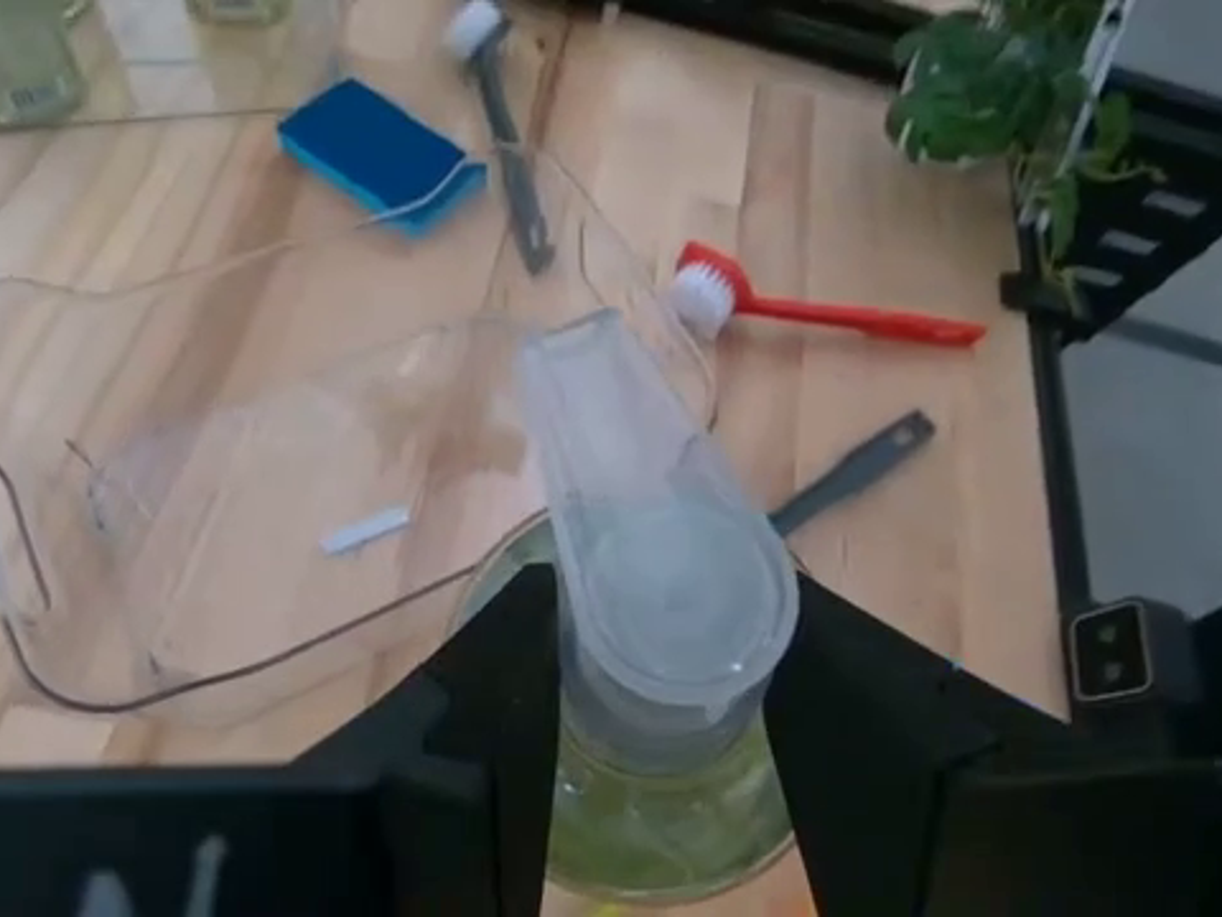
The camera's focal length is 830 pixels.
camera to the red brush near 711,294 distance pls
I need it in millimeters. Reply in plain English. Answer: The red brush near 711,294 has a depth from the camera of 448 mm.
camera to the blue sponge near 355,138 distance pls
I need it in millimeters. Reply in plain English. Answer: The blue sponge near 355,138 has a depth from the camera of 478 mm.
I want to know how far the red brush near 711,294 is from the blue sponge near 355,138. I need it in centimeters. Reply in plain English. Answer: In the real scene, the red brush near 711,294 and the blue sponge near 355,138 are separated by 22.7 cm, point to point.
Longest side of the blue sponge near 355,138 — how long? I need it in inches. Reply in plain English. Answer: Judging from the image, the blue sponge near 355,138 is about 4.4 in long.
